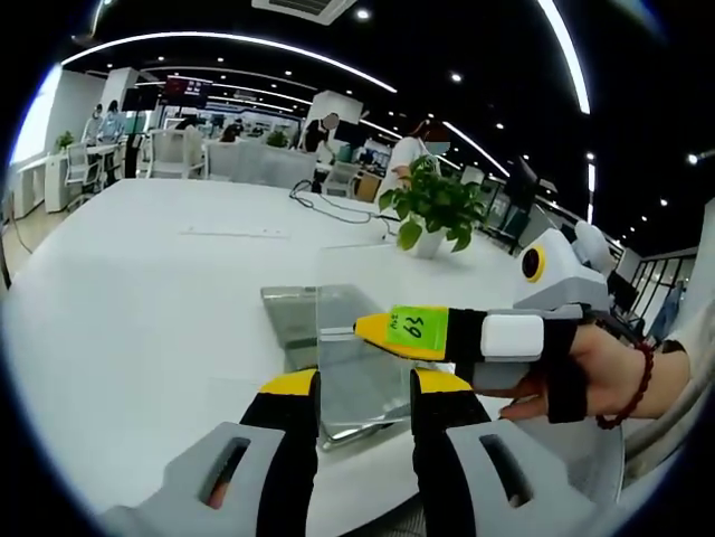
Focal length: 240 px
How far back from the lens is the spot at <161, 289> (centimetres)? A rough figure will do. 26cm, roughly.
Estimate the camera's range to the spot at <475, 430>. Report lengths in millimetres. 57mm or so.
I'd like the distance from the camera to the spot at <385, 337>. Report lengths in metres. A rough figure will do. Approximately 0.11m.
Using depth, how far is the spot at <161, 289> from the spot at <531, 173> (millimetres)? Just about 2463mm.
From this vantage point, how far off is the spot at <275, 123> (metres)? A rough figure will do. About 4.90m from the camera.
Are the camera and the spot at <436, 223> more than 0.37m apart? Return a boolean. True
